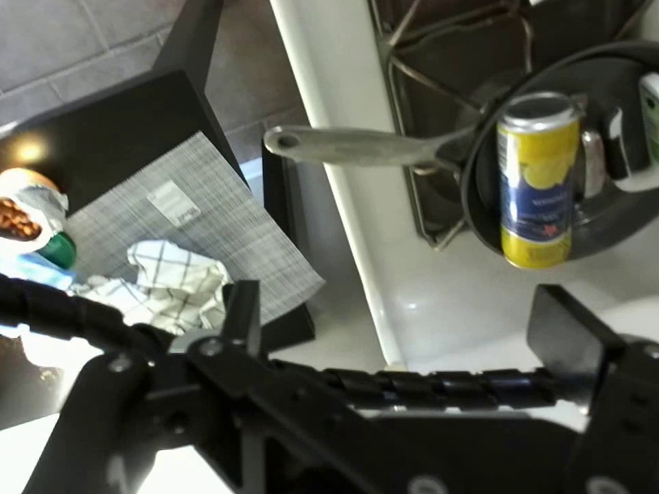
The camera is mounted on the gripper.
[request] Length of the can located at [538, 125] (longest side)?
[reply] 5.8 inches
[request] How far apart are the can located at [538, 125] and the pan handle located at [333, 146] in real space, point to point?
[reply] 5.8 inches
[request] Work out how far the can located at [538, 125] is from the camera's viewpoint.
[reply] 14.2 inches
